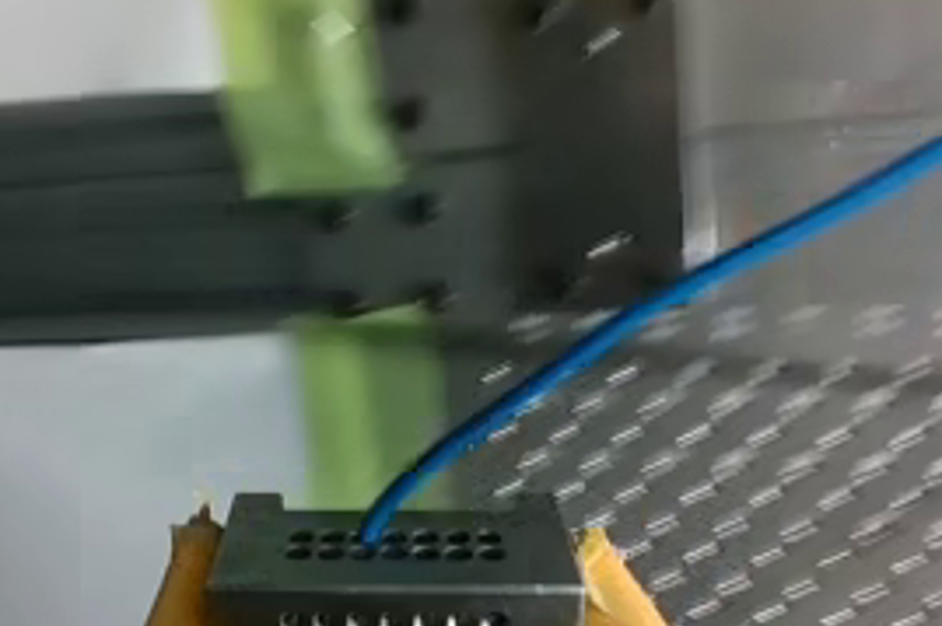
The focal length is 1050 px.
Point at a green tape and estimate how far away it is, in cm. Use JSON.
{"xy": [306, 117], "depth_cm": 33.2}
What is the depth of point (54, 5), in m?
0.351
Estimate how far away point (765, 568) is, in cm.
33.4
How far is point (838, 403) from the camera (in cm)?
31.2
